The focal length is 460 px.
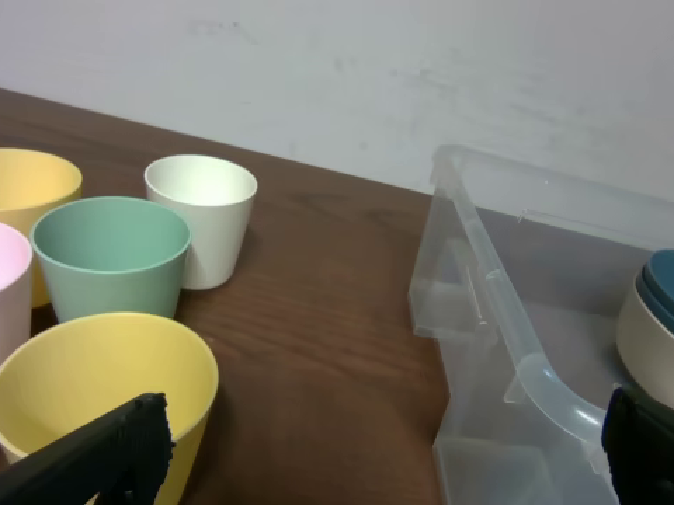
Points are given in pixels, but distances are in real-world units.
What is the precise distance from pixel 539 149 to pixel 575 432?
0.496 metres

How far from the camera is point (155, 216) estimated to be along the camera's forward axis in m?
0.291

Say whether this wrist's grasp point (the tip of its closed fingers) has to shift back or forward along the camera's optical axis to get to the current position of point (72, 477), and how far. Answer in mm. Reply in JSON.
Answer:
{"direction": "back", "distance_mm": 25}

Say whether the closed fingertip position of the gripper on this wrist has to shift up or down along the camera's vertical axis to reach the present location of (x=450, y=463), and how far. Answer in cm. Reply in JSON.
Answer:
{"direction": "down", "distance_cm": 9.0}

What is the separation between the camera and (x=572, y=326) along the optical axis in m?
0.407

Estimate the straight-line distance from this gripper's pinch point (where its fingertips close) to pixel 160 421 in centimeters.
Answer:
4.3

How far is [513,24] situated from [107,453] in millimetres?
565

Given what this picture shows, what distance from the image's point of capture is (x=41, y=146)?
49.1 centimetres

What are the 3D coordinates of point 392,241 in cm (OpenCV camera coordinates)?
(6.0, -1.1, 48.6)

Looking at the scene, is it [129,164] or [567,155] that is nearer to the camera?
[129,164]

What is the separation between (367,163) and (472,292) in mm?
403

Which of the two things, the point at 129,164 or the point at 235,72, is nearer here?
the point at 129,164

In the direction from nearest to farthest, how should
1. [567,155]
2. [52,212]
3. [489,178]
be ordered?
[52,212] → [489,178] → [567,155]

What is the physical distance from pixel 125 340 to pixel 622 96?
58.0cm

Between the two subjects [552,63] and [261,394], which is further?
[552,63]

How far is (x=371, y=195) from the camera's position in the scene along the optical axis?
1.871ft

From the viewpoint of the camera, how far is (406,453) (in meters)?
0.274

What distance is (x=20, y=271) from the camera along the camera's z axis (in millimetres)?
241

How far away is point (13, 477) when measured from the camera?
0.065 meters

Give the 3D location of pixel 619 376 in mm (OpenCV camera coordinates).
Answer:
(238, 105, 361)

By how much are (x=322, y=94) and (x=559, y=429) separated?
19.39 inches

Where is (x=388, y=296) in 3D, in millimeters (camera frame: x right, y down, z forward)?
(46, 39, 402)

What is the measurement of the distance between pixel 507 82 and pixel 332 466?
1.547ft

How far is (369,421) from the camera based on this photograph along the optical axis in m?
0.288

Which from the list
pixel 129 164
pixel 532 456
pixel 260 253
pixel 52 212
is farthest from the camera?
pixel 129 164

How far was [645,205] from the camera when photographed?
36.2 cm

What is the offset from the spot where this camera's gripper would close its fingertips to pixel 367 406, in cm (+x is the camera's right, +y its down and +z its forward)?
(1.3, 6.7, 20.4)
